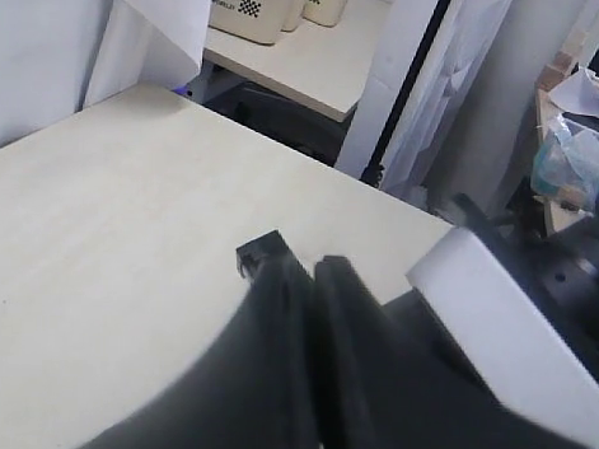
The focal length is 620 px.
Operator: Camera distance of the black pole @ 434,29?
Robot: approx. 103 centimetres
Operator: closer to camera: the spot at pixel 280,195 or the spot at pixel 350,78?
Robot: the spot at pixel 280,195
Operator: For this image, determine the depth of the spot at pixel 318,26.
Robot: approx. 176 centimetres
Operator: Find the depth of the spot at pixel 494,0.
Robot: approx. 113 centimetres
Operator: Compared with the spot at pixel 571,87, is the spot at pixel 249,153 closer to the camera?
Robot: yes
